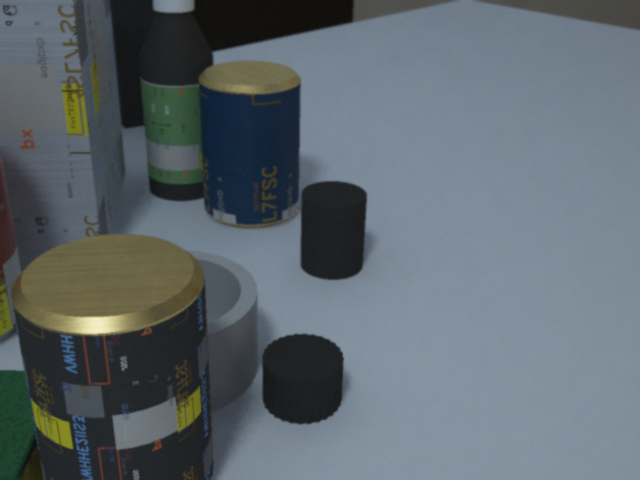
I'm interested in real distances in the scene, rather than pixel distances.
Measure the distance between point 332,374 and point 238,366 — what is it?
0.051 metres

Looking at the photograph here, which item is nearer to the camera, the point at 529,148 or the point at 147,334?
the point at 147,334

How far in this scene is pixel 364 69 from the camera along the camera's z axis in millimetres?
997

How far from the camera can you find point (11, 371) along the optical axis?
1.258ft

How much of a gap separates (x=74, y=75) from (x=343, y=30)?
0.774 metres

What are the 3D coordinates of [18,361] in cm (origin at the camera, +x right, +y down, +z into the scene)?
(-16.8, 6.8, 43.7)

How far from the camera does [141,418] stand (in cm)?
30.1

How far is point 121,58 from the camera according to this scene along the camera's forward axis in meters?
0.744

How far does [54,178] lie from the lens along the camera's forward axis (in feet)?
1.636

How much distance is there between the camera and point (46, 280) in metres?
0.302

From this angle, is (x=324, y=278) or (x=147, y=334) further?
(x=324, y=278)

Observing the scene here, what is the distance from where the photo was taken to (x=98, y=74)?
54.0 cm

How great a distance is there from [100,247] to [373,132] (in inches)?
19.52

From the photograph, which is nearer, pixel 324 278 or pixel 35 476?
pixel 35 476

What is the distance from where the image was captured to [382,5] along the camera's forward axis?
3.729 meters

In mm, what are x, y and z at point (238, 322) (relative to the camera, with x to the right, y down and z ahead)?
(-41, 41, 394)

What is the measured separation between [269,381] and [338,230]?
0.143 meters
